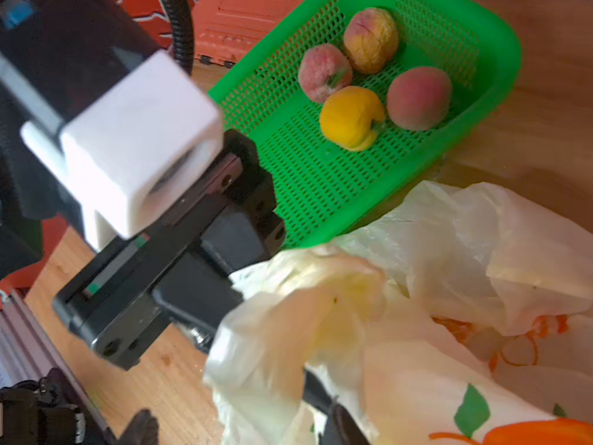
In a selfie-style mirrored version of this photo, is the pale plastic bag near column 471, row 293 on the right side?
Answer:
no
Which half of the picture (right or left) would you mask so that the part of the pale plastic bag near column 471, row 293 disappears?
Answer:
right
